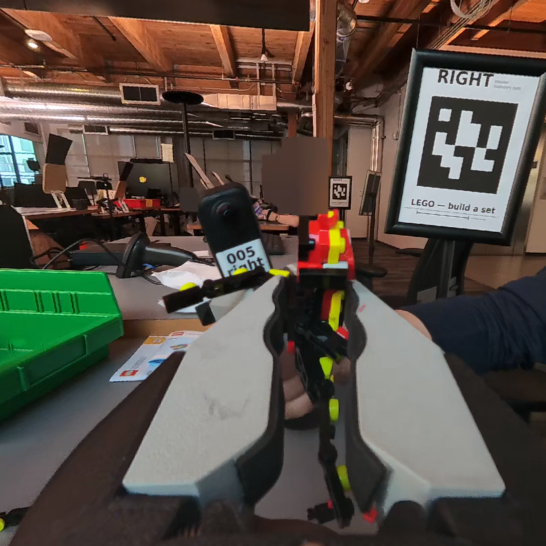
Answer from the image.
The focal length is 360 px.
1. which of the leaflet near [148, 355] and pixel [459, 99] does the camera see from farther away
pixel [459, 99]
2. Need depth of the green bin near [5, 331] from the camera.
48.8 centimeters
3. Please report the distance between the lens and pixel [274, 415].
7.4 centimeters
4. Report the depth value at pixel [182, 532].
5.8 centimeters
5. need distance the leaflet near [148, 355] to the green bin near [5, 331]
18.5 centimeters
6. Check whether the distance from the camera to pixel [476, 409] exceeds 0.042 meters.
yes
